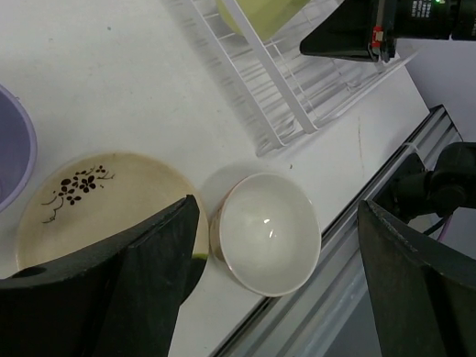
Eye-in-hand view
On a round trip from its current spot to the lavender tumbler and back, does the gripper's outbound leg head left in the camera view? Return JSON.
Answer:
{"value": "yes"}
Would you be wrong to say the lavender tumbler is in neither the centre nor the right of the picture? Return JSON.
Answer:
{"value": "no"}
